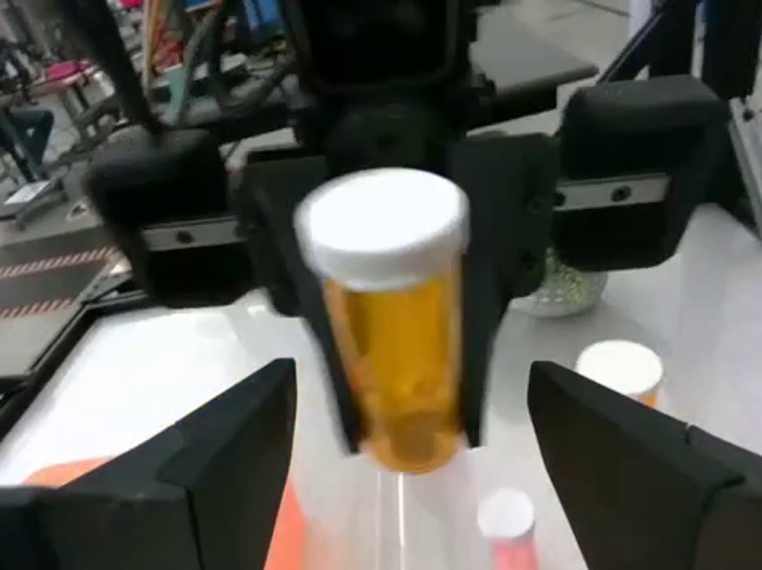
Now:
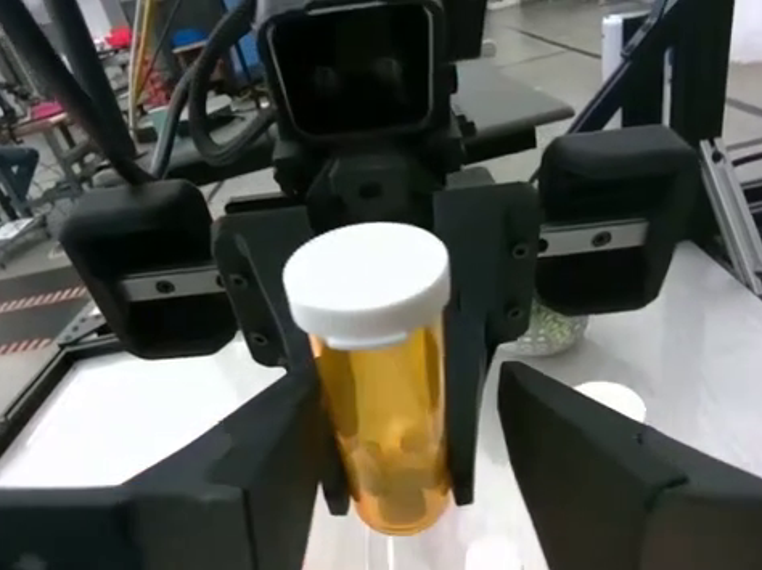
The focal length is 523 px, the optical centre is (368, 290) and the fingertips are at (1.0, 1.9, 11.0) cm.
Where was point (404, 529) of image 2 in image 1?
[414, 468]
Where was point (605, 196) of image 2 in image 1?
[626, 150]
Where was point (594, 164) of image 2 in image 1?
[617, 116]
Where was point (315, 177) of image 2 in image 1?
[333, 128]
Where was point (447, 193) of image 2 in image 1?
[465, 145]
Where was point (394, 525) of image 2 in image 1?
[405, 465]
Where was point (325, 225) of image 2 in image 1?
[343, 170]
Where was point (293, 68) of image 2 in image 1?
[314, 14]
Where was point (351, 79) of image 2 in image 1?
[370, 25]
